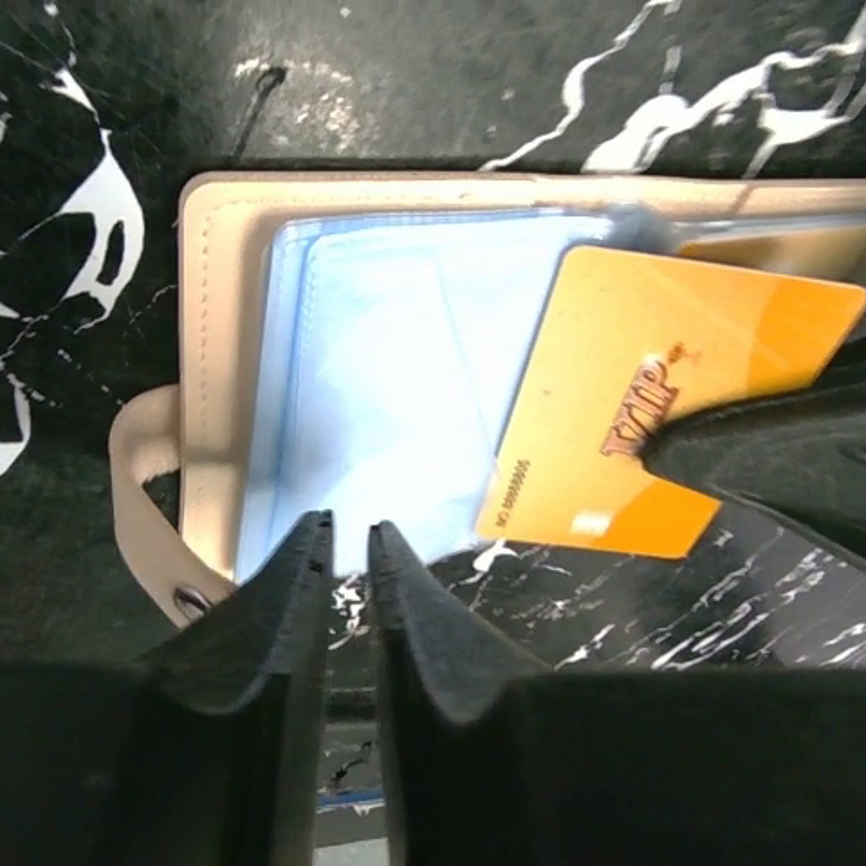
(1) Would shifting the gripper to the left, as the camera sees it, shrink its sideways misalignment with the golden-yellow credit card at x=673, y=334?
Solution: no
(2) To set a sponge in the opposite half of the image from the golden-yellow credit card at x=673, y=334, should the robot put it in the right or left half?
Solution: left
